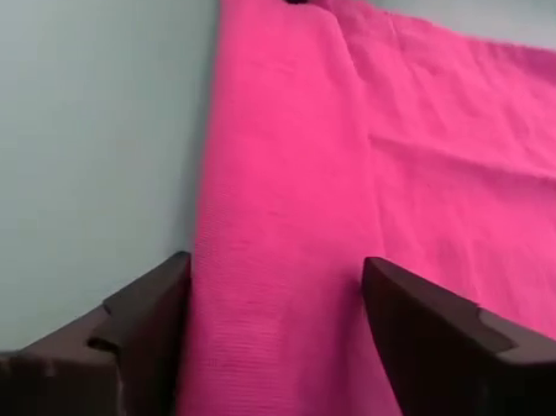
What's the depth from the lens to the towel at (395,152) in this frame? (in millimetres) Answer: 160 millimetres
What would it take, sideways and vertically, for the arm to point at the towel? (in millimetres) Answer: right: 52 millimetres, then up: 19 millimetres
